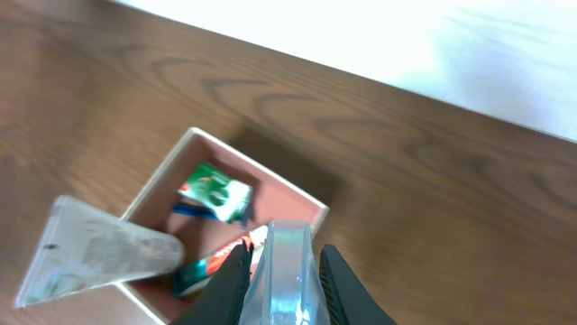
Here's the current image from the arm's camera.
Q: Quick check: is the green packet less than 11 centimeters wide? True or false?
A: True.
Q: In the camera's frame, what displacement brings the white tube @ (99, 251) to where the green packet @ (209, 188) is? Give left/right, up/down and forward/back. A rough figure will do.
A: Right by 6 centimeters, up by 4 centimeters, forward by 15 centimeters.
